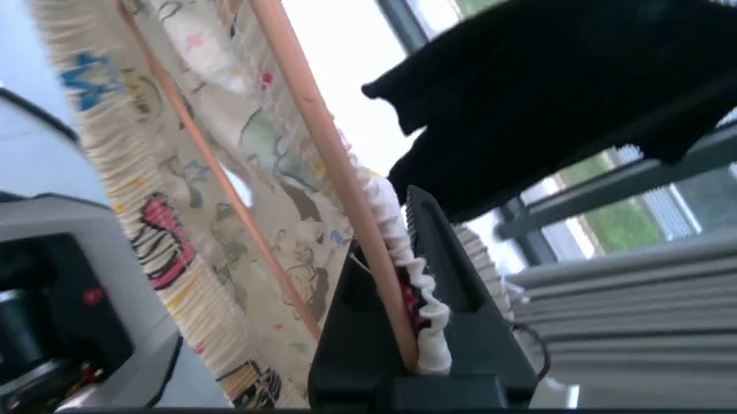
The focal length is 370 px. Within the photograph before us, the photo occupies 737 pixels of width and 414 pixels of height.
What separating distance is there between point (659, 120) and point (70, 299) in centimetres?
101.1

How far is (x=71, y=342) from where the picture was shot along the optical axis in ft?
2.098

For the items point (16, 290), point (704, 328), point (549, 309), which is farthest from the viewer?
point (549, 309)

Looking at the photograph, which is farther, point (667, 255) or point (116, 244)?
point (667, 255)

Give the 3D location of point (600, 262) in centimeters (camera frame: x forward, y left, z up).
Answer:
(116.4, -74.9, -17.9)

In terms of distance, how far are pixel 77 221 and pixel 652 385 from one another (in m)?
1.620

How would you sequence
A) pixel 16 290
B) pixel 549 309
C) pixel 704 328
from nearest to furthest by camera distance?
1. pixel 16 290
2. pixel 704 328
3. pixel 549 309

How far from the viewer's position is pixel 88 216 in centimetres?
72.2

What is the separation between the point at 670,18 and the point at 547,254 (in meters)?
1.242

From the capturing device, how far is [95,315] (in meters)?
0.665

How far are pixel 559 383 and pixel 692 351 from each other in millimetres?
533

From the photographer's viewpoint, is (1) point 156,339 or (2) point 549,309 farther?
(2) point 549,309

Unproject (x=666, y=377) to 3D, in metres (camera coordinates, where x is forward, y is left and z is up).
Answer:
(1.107, -0.917, -0.521)

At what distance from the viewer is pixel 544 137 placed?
2.022ft

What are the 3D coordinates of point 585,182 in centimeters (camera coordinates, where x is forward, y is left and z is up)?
(130.8, -78.6, 8.6)

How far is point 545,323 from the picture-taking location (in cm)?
135.8

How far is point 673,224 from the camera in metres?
1.189

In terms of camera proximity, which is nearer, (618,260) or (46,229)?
(46,229)

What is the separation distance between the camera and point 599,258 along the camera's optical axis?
3.847ft

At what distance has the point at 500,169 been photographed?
0.704 meters

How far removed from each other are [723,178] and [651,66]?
0.867 m

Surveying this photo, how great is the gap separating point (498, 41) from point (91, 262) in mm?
800

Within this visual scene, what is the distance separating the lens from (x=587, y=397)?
4.421ft
